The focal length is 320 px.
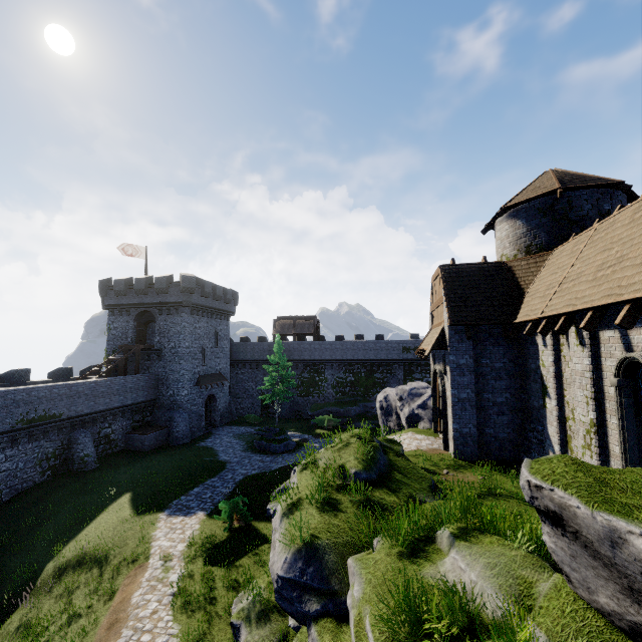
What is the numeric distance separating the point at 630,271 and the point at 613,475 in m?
5.95

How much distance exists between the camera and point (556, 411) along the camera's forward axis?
10.9 meters

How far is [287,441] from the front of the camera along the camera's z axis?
28.2 meters

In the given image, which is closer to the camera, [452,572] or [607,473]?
[607,473]

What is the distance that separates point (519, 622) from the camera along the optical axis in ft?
14.2

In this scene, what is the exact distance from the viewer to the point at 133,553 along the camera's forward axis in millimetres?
14953

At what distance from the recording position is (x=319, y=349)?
44.5m

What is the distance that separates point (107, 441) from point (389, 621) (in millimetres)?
31048

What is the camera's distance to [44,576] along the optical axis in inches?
575

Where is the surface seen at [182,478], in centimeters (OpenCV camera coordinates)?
(-968, 1101, 2236)

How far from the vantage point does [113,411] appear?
28.3 m

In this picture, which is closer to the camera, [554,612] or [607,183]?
[554,612]

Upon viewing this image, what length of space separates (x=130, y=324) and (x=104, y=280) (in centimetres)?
585

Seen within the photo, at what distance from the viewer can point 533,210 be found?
598 inches

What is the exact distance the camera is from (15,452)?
832 inches

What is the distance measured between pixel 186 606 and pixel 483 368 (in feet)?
47.5

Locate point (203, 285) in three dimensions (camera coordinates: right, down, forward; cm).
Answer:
(-1308, -395, 3562)

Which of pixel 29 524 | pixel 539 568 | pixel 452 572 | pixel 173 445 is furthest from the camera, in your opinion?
pixel 173 445

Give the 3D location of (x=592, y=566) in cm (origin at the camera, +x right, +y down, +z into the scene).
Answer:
(331, 299, 391)

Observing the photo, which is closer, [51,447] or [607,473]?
[607,473]

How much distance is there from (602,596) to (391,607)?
304 centimetres

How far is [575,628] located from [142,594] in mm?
14097

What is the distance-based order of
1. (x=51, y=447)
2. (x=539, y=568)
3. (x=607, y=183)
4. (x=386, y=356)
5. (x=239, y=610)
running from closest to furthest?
(x=539, y=568) < (x=239, y=610) < (x=607, y=183) < (x=51, y=447) < (x=386, y=356)
